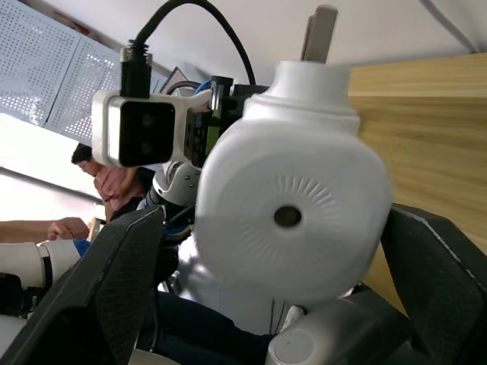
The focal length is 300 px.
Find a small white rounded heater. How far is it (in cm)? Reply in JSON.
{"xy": [293, 204], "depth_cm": 8.3}
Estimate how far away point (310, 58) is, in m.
0.09
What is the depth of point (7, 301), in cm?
27.9
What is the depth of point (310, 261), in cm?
8.7
